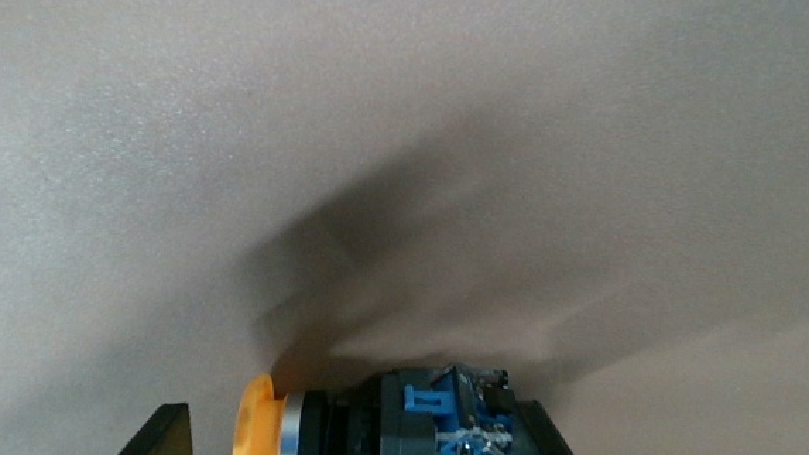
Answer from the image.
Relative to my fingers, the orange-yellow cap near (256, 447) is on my left.
